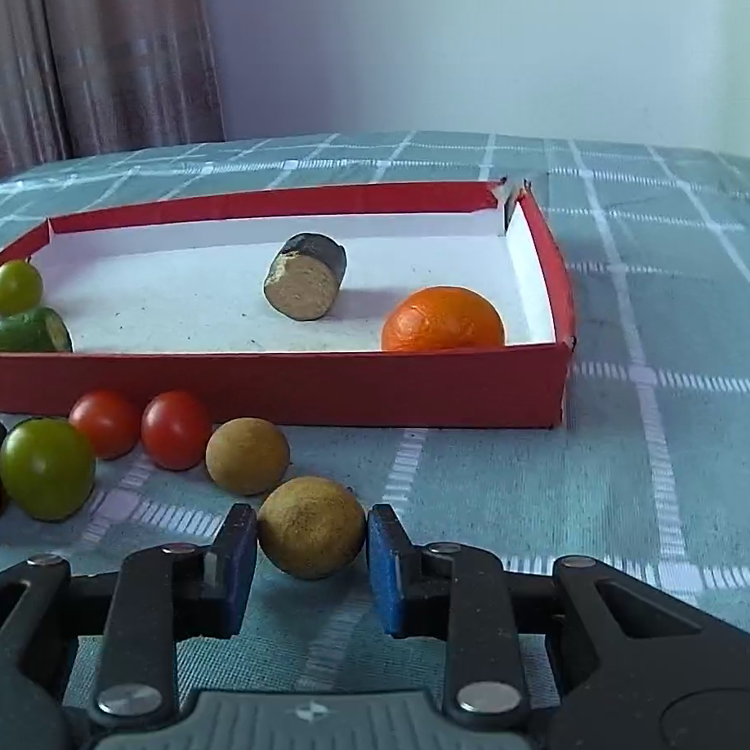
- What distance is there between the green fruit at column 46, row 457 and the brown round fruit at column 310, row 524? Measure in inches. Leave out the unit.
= 3.9
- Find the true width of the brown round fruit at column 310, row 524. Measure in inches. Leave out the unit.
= 1.0
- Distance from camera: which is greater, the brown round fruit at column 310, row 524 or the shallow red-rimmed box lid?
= shallow red-rimmed box lid
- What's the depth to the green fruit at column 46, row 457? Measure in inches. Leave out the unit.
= 7.2
